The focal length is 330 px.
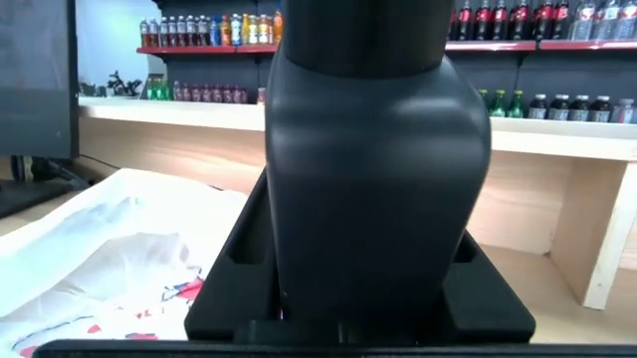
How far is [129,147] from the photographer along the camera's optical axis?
25.36 inches

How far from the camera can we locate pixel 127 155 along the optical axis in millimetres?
652

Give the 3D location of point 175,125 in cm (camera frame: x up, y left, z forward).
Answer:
(9.4, 25.7, 58.9)

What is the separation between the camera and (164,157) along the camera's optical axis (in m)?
0.623

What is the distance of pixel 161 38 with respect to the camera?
1.959 m

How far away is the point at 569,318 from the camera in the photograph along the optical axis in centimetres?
33.4

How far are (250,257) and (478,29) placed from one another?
181.0 cm

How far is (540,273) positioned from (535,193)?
0.335 feet

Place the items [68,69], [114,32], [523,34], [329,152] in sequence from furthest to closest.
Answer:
[114,32] > [523,34] > [68,69] > [329,152]

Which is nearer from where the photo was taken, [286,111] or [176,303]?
[286,111]

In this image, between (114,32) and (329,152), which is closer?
(329,152)

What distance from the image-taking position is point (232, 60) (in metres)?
2.041

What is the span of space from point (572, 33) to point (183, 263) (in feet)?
5.980

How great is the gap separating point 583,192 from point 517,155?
81 millimetres

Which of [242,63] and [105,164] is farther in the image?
[242,63]

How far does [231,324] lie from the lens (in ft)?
0.224

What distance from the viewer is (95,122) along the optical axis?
65.4 centimetres

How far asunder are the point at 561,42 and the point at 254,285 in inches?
73.46

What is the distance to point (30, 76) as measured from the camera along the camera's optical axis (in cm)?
48.6

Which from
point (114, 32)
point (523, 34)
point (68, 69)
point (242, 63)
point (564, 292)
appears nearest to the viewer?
point (564, 292)

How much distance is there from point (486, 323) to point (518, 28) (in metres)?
1.822

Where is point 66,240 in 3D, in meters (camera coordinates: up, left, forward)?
(-0.065, 0.262, 0.338)

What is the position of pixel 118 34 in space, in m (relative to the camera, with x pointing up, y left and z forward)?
(1.557, 2.159, 3.528)
